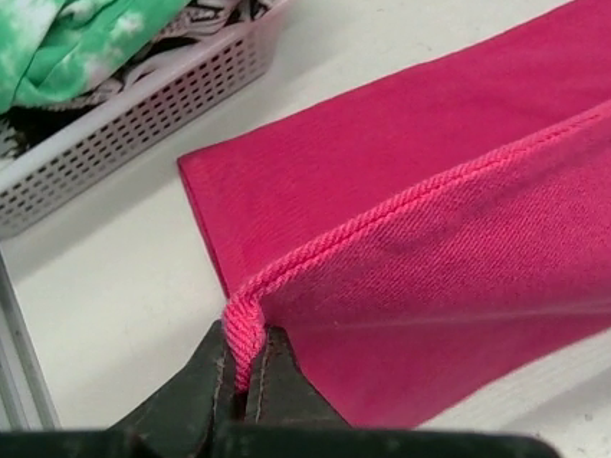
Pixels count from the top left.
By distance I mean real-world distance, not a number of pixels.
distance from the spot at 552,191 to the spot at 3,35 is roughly 32.9cm
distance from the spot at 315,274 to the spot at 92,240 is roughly 35.9cm
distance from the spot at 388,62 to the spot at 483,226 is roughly 36.4cm
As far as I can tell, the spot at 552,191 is 16.3cm from the camera.
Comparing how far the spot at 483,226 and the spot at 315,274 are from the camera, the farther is the spot at 483,226.
